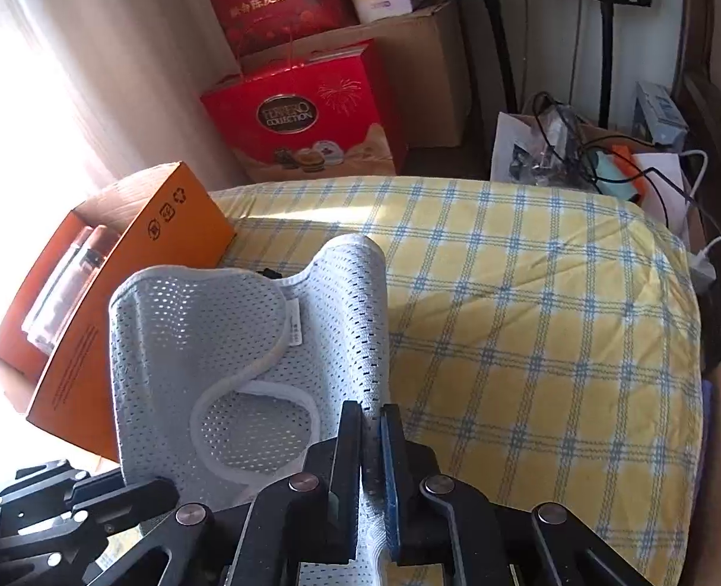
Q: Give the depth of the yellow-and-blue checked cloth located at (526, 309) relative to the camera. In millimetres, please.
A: about 213 mm
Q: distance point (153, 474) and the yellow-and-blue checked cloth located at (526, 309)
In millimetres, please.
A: about 229 mm
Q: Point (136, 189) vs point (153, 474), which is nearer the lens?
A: point (153, 474)
